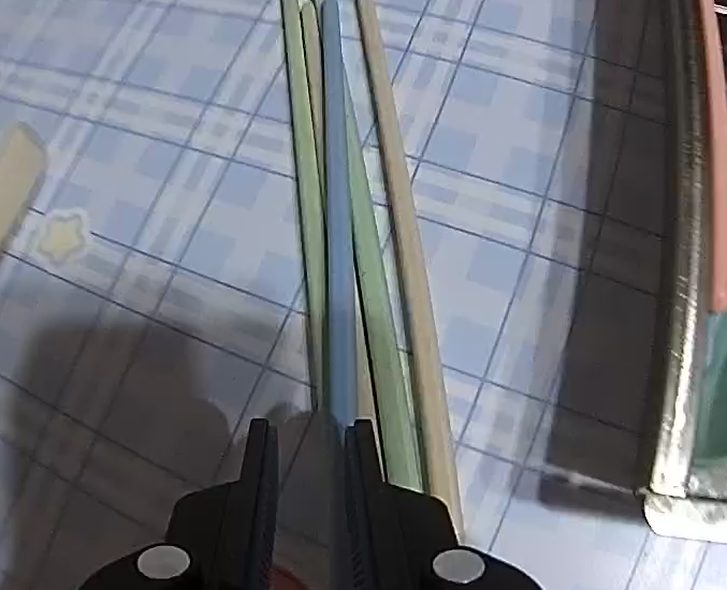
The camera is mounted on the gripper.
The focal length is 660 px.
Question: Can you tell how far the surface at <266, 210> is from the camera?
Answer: About 6.9 inches.

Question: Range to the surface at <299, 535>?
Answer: About 5.8 inches.

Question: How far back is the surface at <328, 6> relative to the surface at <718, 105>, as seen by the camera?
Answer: About 1.6 inches.

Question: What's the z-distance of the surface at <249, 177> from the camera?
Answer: About 7.1 inches.

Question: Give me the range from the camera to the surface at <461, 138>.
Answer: About 6.9 inches.

